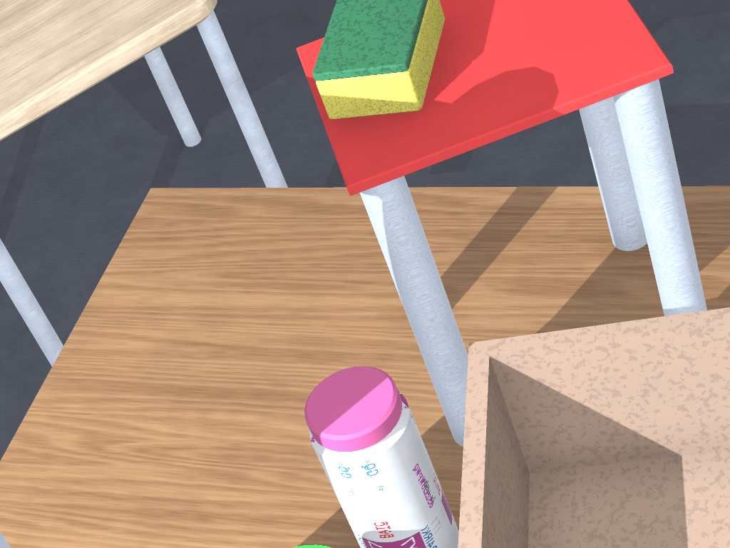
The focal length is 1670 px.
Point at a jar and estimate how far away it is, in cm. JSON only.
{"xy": [378, 462], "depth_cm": 99.3}
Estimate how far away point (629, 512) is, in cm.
107.0
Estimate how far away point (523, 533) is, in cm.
106.4
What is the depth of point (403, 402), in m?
1.01
